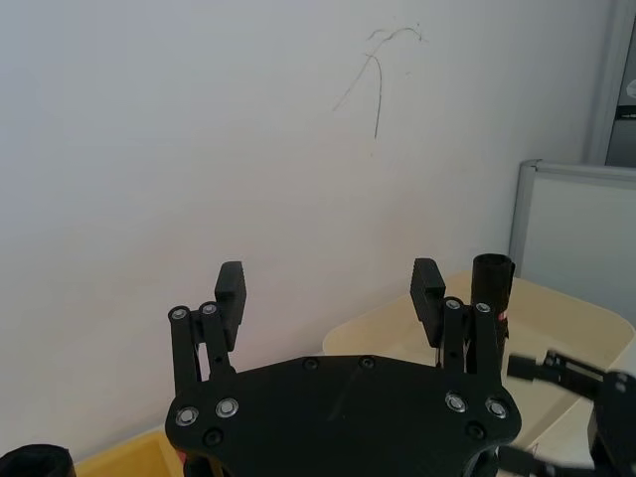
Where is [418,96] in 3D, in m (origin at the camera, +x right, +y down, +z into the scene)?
(0.158, -0.223, 0.607)

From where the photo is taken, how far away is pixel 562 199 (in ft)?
2.541

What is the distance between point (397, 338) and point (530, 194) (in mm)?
463

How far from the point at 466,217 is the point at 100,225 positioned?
0.646 metres

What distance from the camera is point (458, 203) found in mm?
748

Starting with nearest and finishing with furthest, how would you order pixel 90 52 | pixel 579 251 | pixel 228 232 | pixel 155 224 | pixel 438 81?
1. pixel 90 52
2. pixel 155 224
3. pixel 228 232
4. pixel 438 81
5. pixel 579 251

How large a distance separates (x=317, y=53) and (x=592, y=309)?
505 mm

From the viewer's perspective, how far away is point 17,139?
321mm

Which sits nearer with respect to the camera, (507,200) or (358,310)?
(358,310)

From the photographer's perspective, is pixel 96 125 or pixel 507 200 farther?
pixel 507 200

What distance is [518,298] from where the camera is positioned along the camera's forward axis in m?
0.633

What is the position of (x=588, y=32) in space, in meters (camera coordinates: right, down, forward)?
(0.621, -0.475, 0.886)

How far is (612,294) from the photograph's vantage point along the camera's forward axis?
73.9 cm

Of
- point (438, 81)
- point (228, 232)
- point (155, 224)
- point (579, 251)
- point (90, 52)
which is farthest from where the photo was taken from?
point (579, 251)

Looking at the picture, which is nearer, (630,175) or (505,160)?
(630,175)

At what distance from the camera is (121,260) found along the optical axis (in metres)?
0.396

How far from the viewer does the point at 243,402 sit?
10.9cm

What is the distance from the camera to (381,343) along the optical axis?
0.591m

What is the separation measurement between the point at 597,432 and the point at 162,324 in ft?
1.304

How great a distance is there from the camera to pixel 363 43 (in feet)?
1.688

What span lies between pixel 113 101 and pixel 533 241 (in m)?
0.828

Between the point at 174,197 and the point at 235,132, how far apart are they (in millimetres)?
99

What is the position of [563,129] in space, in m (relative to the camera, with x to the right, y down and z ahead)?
(0.601, -0.269, 0.945)
